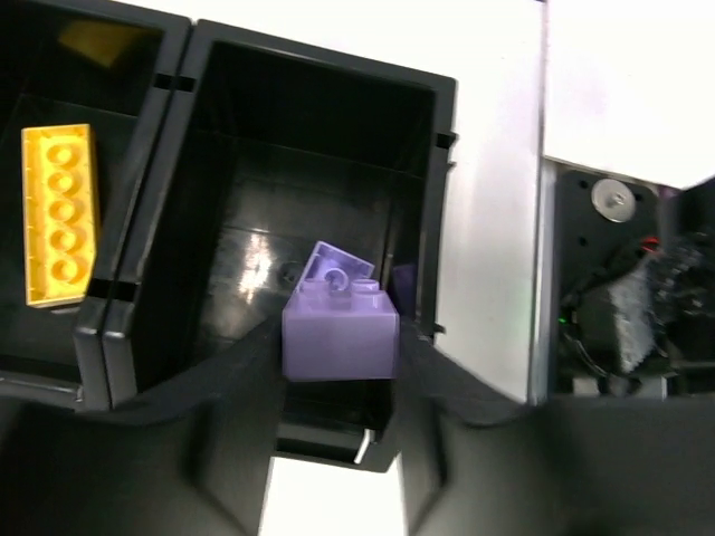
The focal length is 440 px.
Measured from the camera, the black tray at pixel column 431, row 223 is 179 mm away.
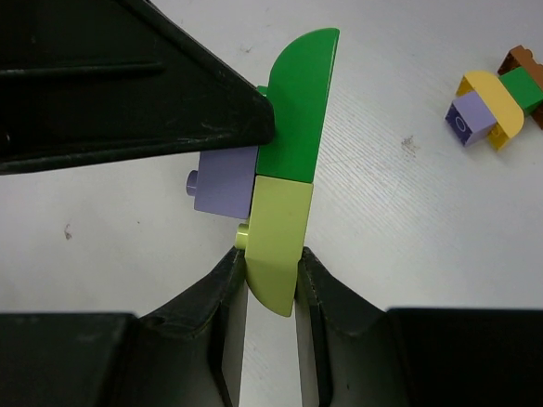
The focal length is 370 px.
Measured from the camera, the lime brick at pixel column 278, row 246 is 124 mm away.
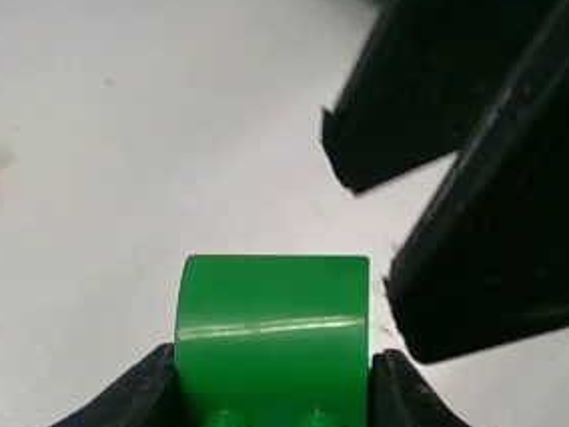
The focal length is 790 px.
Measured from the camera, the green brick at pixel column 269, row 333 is 123 mm away.
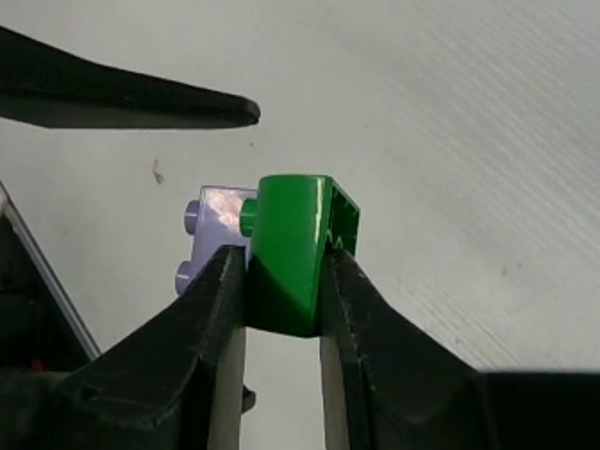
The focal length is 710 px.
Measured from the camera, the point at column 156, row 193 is 485 mm away.
